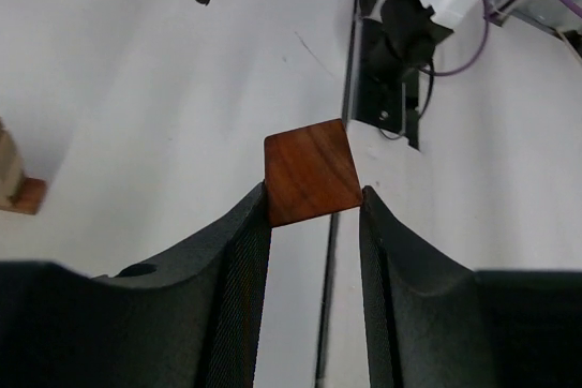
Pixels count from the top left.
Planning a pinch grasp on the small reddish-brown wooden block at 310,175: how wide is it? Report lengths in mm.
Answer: 29 mm
